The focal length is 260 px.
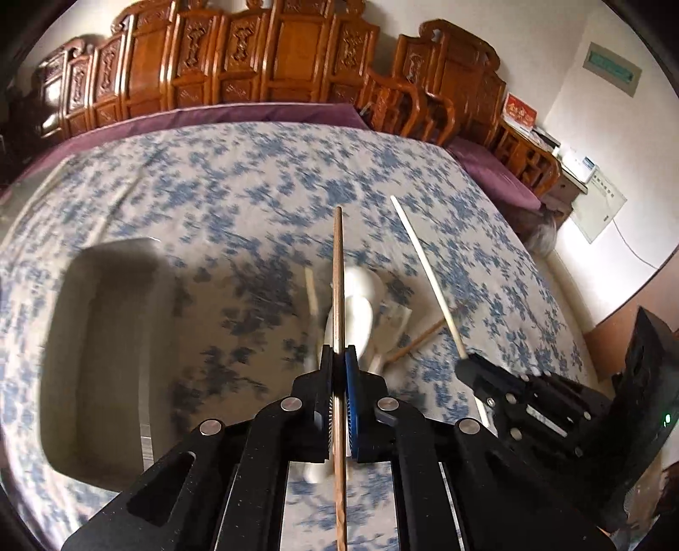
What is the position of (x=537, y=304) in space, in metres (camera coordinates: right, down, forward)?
(0.315, 0.025, 0.327)

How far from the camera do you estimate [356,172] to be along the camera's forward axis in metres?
0.411

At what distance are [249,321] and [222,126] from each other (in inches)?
18.94

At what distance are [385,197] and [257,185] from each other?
7.64 inches

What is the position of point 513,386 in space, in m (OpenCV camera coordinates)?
(0.113, 0.064, 0.133)

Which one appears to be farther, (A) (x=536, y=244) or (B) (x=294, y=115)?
(A) (x=536, y=244)

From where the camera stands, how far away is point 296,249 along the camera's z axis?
285 mm

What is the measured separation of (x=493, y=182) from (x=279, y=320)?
95.0 centimetres

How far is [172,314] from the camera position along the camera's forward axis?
0.208m

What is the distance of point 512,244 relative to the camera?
0.404 meters

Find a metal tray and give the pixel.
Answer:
(106, 352)

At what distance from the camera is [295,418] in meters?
0.073

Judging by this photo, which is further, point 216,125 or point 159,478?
point 216,125

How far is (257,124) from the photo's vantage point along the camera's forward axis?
47.4cm

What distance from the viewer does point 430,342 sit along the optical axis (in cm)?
25.1

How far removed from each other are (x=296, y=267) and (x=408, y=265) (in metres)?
0.133

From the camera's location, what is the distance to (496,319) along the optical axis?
28.8cm

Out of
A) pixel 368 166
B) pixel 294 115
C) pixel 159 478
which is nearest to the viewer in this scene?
pixel 159 478
